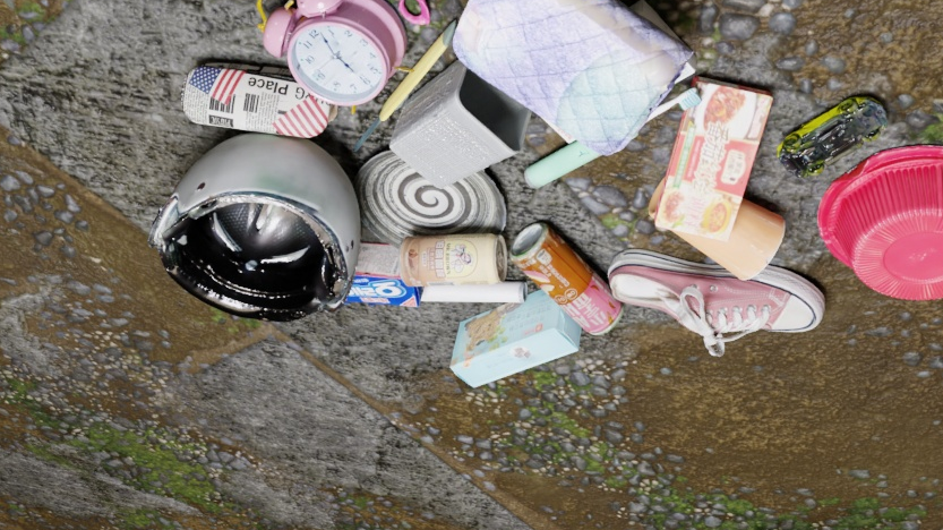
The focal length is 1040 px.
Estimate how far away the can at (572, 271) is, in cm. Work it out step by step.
Edges: (520, 231), (614, 326)
Actual span: about 15.4 cm
Apparent span = sqrt((614 - 520)^2 + (326 - 231)^2) = 134 px
Depth = focal length * actual span / apparent span = 1040 * 15.4 / 134 = 119.5 cm
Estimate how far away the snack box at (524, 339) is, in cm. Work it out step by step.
Edges: (450, 367), (576, 322)
Actual span: about 16.6 cm
Apparent span = sqrt((576 - 450)^2 + (367 - 322)^2) = 134 px
Depth = focal length * actual span / apparent span = 1040 * 16.6 / 134 = 128.8 cm
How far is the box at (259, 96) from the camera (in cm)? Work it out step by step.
Edges: (182, 89), (337, 108)
Actual span: about 16.3 cm
Apparent span = sqrt((337 - 182)^2 + (108 - 89)^2) = 156 px
Depth = focal length * actual span / apparent span = 1040 * 16.3 / 156 = 108.7 cm
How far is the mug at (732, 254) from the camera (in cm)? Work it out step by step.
Edges: (652, 193), (774, 255)
Actual span: about 14.2 cm
Apparent span = sqrt((774 - 652)^2 + (255 - 193)^2) = 137 px
Depth = focal length * actual span / apparent span = 1040 * 14.2 / 137 = 107.8 cm
